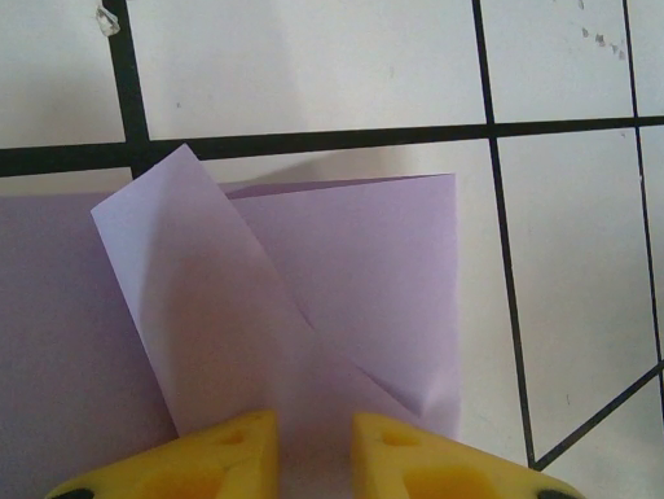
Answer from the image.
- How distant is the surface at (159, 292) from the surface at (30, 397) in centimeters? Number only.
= 2.4
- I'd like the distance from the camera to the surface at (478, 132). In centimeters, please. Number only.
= 14.1
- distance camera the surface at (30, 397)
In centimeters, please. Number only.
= 7.1
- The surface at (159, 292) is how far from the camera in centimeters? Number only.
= 8.0
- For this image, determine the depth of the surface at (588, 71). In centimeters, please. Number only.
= 18.3
